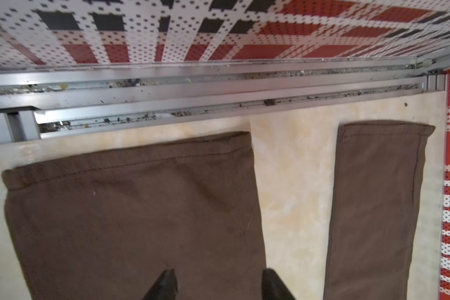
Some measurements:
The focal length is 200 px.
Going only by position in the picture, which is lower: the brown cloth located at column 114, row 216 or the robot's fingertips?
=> In the picture, the robot's fingertips appear lower than the brown cloth located at column 114, row 216.
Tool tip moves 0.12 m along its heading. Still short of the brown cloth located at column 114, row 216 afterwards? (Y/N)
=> N
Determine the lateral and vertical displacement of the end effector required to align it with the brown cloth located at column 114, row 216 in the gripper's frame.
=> It's 9.6 cm left and 3.1 cm down.
